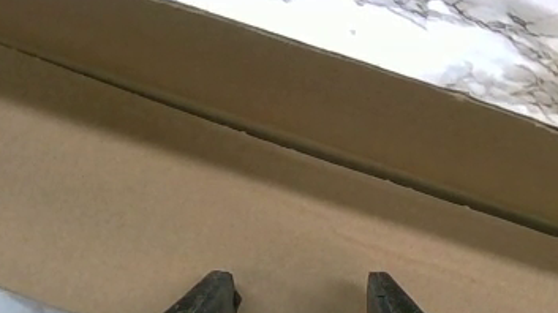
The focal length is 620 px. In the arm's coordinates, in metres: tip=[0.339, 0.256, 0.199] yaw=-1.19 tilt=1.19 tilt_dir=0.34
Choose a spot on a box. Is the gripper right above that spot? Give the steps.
Box: at (73, 141)
Where the gripper would land: (295, 294)
Offset right in the image ~ -0.058 m
Offset up in the image ~ 0.039 m
Image right, in the arm's axes = (cos(yaw), sin(yaw)) = (cos(-1.19), sin(-1.19)) = (0.372, -0.928)
Image up, in the arm's axes = (-sin(yaw), cos(yaw)) = (0.928, 0.372)
Move = offset right * image right + offset up * image up = -0.058 * (0.372, -0.928) + 0.039 * (0.928, 0.372) = (0.015, 0.068) m
New position = tip + move = (0.339, 0.256) + (0.015, 0.068) = (0.354, 0.324) m
Length of the move = sqrt(0.015**2 + 0.068**2) = 0.070 m
Lined up (within 0.02 m)? 0.070 >= 0.02, so no
